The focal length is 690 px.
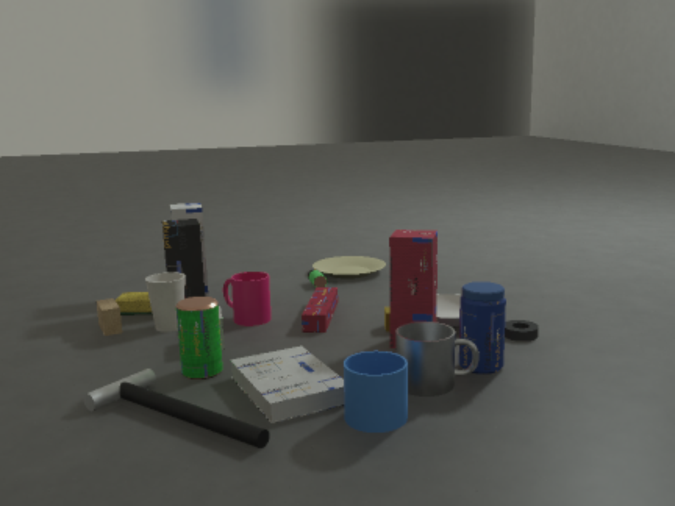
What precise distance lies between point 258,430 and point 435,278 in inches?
18.00

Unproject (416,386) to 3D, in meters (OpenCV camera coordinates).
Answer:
(0.118, 0.200, 1.029)

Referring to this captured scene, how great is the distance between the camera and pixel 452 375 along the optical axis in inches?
41.10

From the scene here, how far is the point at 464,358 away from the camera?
110.8cm

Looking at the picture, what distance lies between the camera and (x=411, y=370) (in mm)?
1027

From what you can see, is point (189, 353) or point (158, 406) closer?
point (158, 406)

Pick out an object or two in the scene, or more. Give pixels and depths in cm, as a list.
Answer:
- jar (483, 325): 107.7 cm
- book (288, 383): 101.9 cm
- box (185, 253): 142.5 cm
- can (199, 338): 109.7 cm

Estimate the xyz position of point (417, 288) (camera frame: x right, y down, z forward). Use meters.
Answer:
(0.139, 0.061, 1.186)

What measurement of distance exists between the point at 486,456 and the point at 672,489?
0.213 metres

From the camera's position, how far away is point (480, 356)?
3.577 ft

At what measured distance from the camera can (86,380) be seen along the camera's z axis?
3.706ft

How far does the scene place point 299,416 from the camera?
979mm

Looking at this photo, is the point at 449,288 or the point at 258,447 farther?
the point at 449,288

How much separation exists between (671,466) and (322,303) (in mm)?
723

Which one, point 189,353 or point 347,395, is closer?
point 347,395

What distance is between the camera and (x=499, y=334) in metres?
1.088

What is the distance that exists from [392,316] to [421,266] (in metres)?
0.105

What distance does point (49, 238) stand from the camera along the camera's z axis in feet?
7.390
